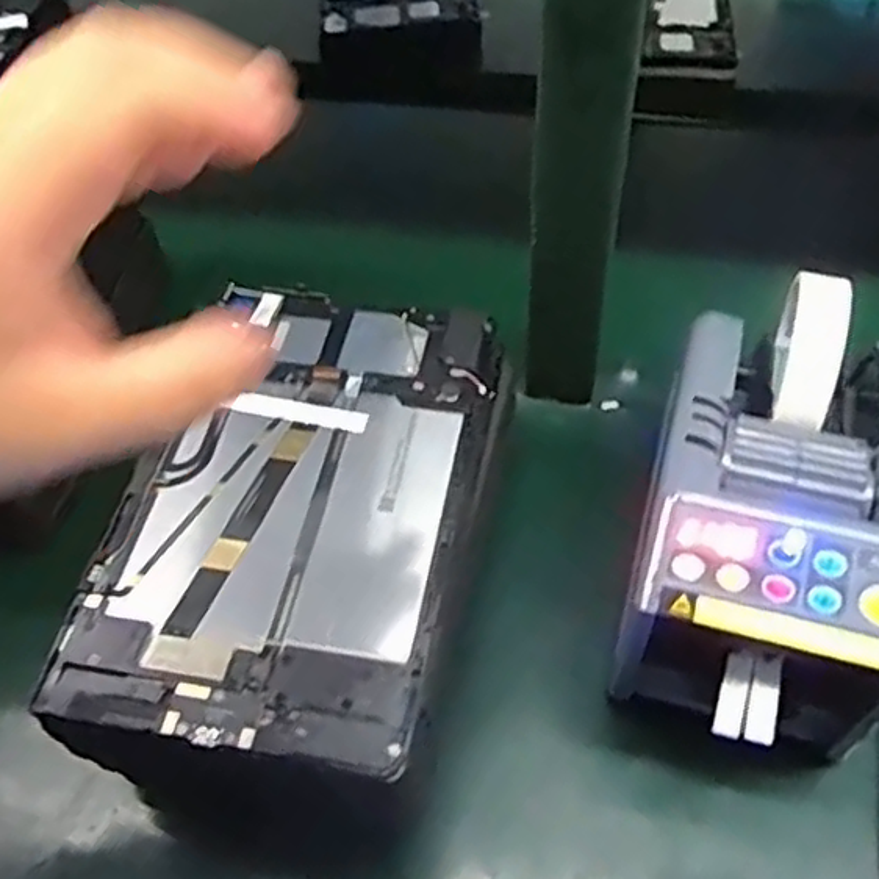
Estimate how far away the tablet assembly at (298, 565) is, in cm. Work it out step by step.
Edges: (327, 294), (198, 748)
True size ≈ 21.1 cm
Apparent size = √((327 − 198)² + (748 − 294)²) = 472 px
Focal length ≈ 920 px
Depth = focal length × true size / apparent size = 920 × 21.1 / 472 = 41.1 cm
